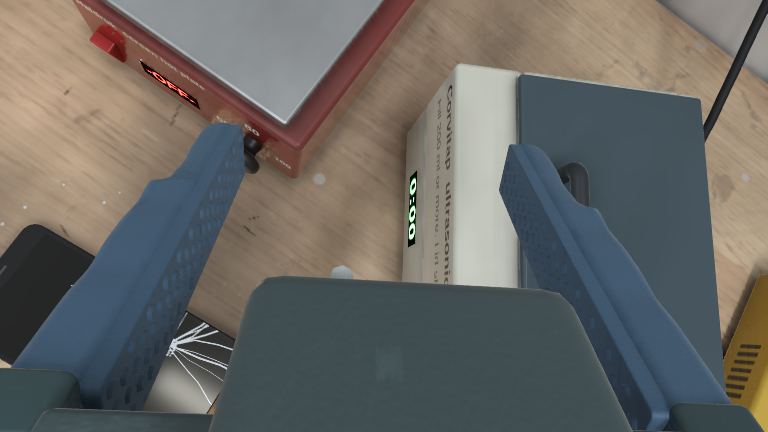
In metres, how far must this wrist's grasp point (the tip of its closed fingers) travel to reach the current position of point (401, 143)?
0.208

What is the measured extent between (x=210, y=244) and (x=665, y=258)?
226 mm

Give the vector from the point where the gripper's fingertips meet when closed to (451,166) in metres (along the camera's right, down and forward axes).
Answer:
(0.036, -0.006, 0.096)

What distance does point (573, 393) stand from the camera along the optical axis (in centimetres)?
4.1

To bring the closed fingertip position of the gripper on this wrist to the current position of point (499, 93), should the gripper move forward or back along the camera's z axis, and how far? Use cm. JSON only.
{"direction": "forward", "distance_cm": 10.3}

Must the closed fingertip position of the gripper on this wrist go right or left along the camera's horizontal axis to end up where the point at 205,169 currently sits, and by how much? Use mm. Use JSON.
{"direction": "left", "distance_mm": 42}

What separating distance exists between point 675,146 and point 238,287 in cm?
26.1

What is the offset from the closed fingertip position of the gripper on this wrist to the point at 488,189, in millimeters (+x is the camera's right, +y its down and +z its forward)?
(53, 5, 91)

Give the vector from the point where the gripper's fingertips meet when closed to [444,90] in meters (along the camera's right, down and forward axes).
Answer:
(0.035, -0.049, 0.119)

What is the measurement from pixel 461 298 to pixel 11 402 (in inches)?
2.41

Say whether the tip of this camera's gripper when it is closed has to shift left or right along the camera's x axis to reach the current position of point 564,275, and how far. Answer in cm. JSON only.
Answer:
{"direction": "right", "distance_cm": 4.2}

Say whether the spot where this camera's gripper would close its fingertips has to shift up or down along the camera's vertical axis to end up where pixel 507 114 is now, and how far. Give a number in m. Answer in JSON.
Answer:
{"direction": "up", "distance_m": 0.033}

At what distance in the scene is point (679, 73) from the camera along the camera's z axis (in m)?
0.433

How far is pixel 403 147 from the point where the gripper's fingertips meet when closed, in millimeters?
208

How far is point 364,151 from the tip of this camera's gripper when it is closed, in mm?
201

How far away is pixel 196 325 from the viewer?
32.0 centimetres

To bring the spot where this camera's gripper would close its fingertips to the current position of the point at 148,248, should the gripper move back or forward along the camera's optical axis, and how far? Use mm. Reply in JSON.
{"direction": "back", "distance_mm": 64}

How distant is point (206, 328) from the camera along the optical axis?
0.321m

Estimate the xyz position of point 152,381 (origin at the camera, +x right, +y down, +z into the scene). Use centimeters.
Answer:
(-4.2, 3.0, 9.7)

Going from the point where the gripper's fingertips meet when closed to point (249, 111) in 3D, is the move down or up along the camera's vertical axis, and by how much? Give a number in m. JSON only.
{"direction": "up", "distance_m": 0.037}
